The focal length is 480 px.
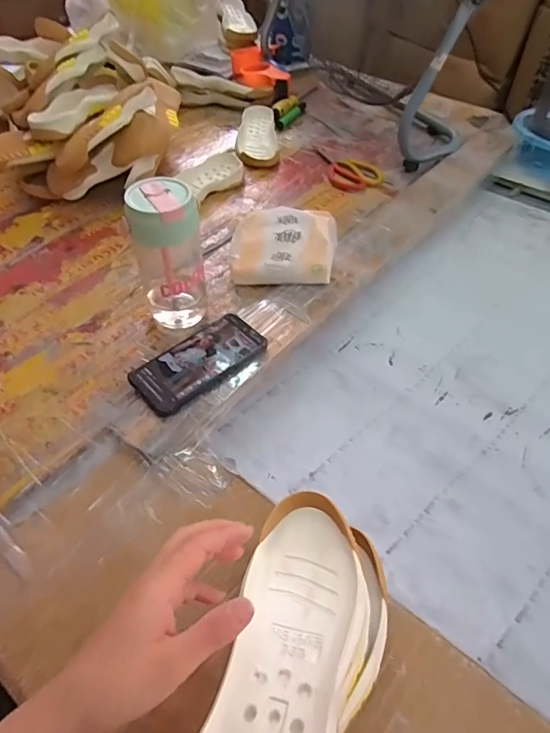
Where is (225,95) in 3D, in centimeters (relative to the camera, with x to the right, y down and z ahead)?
(-11.8, -64.2, 113.6)

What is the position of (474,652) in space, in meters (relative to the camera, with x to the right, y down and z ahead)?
(0.186, 0.266, 0.446)

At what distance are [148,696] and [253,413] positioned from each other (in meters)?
0.392

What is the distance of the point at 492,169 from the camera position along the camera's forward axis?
999 millimetres

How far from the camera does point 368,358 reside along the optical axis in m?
0.695

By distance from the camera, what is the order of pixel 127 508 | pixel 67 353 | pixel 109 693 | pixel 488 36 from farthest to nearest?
pixel 488 36 → pixel 67 353 → pixel 127 508 → pixel 109 693

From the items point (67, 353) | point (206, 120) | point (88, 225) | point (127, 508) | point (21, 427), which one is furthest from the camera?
point (206, 120)

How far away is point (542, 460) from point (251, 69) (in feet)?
3.646

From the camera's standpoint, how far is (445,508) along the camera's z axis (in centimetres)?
53.9

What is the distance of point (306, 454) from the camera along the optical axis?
58.5 centimetres

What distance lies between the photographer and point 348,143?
1.033m

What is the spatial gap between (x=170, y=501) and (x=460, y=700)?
313mm

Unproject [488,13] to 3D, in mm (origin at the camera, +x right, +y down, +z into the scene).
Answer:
(761, -1261, 1713)

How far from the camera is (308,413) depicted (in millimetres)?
629

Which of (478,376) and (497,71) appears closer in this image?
(478,376)

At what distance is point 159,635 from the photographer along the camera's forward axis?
0.871 feet

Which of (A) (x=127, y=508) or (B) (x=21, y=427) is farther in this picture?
(B) (x=21, y=427)

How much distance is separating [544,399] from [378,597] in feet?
1.283

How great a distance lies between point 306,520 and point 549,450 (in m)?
0.355

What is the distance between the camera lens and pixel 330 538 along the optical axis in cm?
40.5

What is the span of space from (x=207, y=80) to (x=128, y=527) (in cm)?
105.1

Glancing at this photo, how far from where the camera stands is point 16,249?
2.535ft

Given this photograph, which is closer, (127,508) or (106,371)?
(127,508)
